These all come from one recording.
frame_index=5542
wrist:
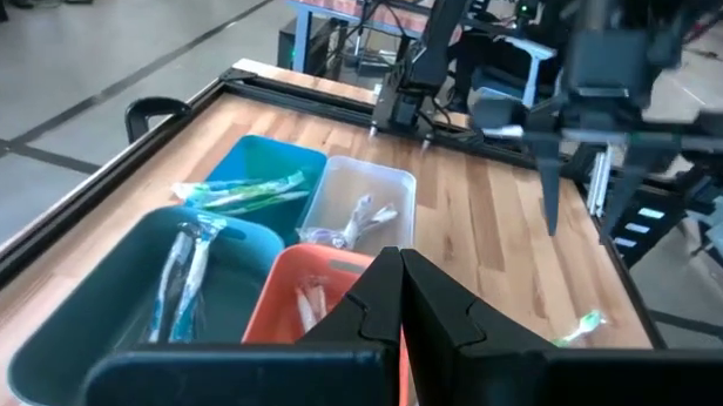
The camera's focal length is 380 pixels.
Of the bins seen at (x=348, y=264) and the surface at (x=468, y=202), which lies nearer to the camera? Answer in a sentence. Of the bins seen at (x=348, y=264) and the surface at (x=468, y=202), the lower depth value goes to the bins seen at (x=348, y=264).
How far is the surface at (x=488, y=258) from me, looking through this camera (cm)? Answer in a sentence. The estimated depth of the surface at (x=488, y=258) from the camera is 53.8 centimetres.
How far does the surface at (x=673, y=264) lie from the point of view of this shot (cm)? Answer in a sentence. In camera coordinates, the surface at (x=673, y=264) has a depth of 206.1 centimetres.
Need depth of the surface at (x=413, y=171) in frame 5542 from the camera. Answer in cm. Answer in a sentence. Seen from the camera, the surface at (x=413, y=171) in frame 5542 lies at a depth of 67.6 centimetres.
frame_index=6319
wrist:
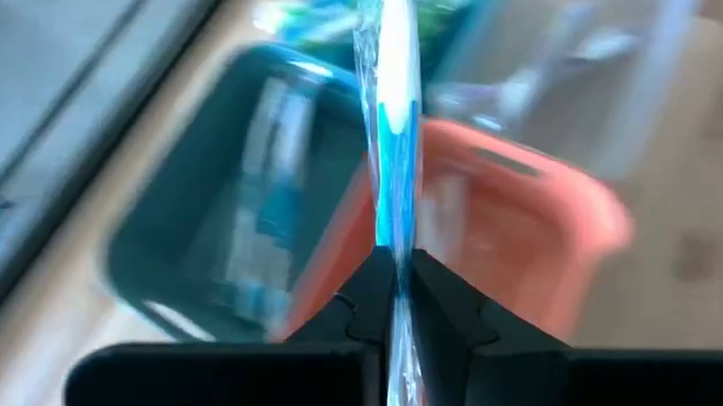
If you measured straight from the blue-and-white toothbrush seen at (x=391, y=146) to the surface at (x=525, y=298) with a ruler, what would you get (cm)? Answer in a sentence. Going straight from the blue-and-white toothbrush seen at (x=391, y=146) to the surface at (x=525, y=298) covers 20.3 centimetres.
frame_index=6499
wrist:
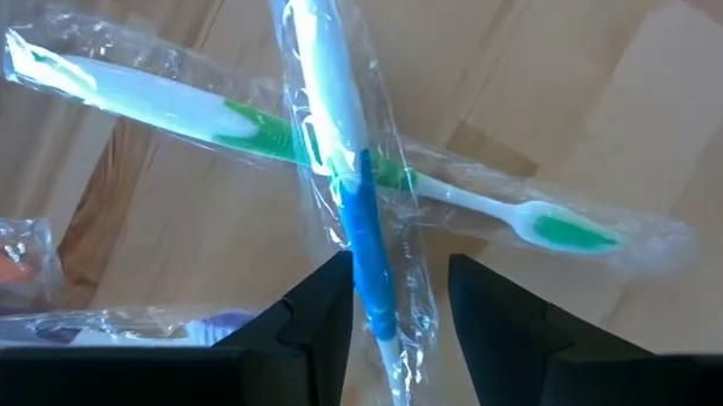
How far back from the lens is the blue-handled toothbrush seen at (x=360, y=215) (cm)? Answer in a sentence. Measured from the camera, the blue-handled toothbrush seen at (x=360, y=215) is 10.6 centimetres away.
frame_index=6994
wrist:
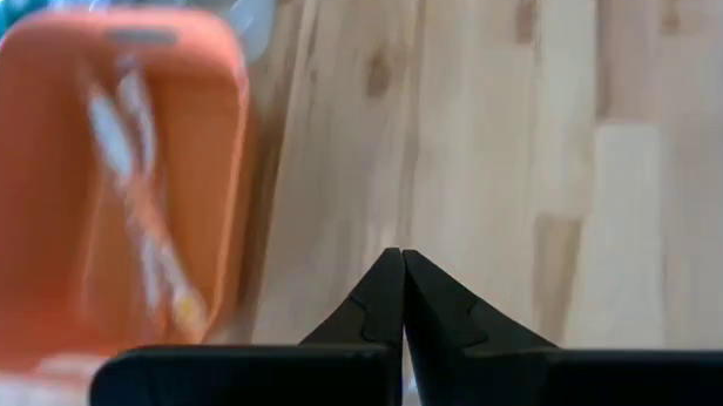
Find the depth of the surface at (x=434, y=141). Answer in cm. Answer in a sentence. From the lens, the surface at (x=434, y=141) is about 27.3 centimetres away.
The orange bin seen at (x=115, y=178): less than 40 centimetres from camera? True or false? true
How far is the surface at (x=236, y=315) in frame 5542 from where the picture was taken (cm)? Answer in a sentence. From where the picture was taken, the surface at (x=236, y=315) in frame 5542 is about 39.3 centimetres away.
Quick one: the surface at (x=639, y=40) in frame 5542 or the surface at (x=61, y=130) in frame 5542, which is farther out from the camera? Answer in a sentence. Measured from the camera, the farther of the surface at (x=61, y=130) in frame 5542 and the surface at (x=639, y=40) in frame 5542 is the surface at (x=61, y=130) in frame 5542.
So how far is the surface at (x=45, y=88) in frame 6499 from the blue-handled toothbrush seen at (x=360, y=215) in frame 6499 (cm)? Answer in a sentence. Taking depth into account, the surface at (x=45, y=88) in frame 6499 and the blue-handled toothbrush seen at (x=360, y=215) in frame 6499 are 10.0 centimetres apart.
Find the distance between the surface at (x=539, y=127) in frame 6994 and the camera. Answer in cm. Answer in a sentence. The estimated depth of the surface at (x=539, y=127) in frame 6994 from the camera is 27.0 centimetres.
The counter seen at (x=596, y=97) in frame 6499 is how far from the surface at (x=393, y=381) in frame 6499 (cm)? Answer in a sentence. The vector from the surface at (x=393, y=381) in frame 6499 to the counter seen at (x=596, y=97) in frame 6499 has a length of 11.8 centimetres.
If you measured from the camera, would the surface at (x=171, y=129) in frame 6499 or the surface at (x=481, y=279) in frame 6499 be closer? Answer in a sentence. For the surface at (x=171, y=129) in frame 6499 versus the surface at (x=481, y=279) in frame 6499, closer to the camera is the surface at (x=481, y=279) in frame 6499.
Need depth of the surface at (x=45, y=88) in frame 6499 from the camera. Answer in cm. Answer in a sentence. The distance between the lens and the surface at (x=45, y=88) in frame 6499 is 11.1 centimetres.
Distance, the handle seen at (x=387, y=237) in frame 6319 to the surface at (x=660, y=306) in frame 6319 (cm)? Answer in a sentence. Measured in 3D, the distance from the handle seen at (x=387, y=237) in frame 6319 to the surface at (x=660, y=306) in frame 6319 is 25.5 centimetres.
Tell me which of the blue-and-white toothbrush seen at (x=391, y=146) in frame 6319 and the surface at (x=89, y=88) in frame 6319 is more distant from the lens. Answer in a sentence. From the camera's viewpoint, the farther of the blue-and-white toothbrush seen at (x=391, y=146) in frame 6319 and the surface at (x=89, y=88) in frame 6319 is the surface at (x=89, y=88) in frame 6319.
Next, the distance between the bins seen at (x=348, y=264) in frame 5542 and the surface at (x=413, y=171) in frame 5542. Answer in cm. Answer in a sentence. The straight-line distance between the bins seen at (x=348, y=264) in frame 5542 and the surface at (x=413, y=171) in frame 5542 is 32.4 centimetres.
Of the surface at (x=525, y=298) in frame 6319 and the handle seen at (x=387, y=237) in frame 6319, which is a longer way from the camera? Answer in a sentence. Of the surface at (x=525, y=298) in frame 6319 and the handle seen at (x=387, y=237) in frame 6319, the camera is farther from the surface at (x=525, y=298) in frame 6319.
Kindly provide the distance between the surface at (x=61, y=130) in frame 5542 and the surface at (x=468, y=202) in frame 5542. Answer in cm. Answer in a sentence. A straight line from the surface at (x=61, y=130) in frame 5542 to the surface at (x=468, y=202) in frame 5542 would be 218.4 centimetres long.
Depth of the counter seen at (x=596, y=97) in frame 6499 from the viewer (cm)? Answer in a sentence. Relative to the camera, the counter seen at (x=596, y=97) in frame 6499 sits at a depth of 12.7 centimetres.
